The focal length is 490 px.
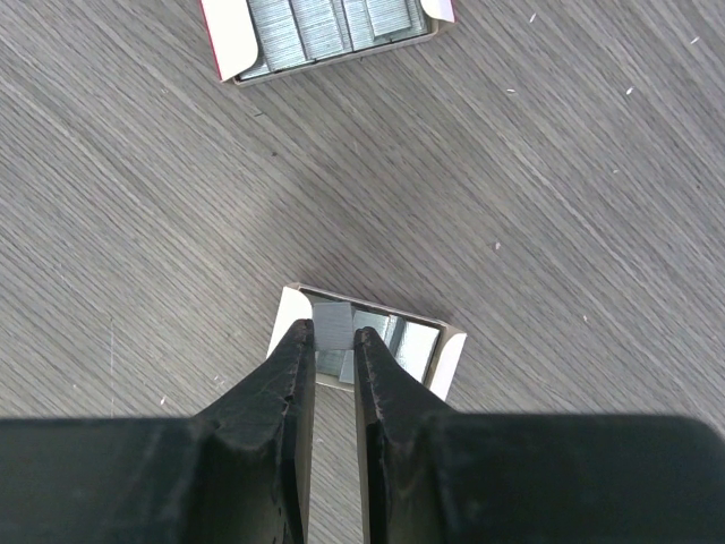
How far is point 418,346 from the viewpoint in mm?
169

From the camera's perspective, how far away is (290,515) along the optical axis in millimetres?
70

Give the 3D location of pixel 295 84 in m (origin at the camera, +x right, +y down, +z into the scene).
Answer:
(-0.023, -0.064, 0.167)

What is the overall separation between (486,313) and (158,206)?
12.5 cm

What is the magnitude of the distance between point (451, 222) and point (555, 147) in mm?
45

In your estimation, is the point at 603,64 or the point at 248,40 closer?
the point at 248,40

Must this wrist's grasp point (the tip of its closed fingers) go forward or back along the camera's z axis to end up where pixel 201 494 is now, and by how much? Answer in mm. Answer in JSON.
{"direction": "back", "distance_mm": 111}

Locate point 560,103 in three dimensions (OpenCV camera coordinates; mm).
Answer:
(69, -59, 175)

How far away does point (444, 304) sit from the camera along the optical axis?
0.18 meters

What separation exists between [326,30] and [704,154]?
0.466 ft

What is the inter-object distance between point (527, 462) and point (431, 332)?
137 millimetres

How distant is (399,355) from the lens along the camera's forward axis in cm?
16.9

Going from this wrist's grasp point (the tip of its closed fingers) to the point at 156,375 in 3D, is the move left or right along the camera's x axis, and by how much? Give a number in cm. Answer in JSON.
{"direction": "left", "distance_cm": 6.8}

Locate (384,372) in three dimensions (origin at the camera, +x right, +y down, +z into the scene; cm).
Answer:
(0.5, 2.1, 10.3)

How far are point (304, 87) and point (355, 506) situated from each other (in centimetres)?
15.9

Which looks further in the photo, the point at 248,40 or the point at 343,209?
the point at 343,209

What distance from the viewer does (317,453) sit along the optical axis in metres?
0.19

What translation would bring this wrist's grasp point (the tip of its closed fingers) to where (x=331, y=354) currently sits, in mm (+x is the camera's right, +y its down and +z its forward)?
(-2, 8, 15)

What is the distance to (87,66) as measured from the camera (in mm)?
161

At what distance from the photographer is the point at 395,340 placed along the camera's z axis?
0.17m

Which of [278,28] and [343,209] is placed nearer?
[278,28]

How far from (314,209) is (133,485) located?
14.8 centimetres

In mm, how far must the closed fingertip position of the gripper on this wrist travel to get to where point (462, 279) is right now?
58

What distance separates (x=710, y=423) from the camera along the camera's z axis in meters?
0.20

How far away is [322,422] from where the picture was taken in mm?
187
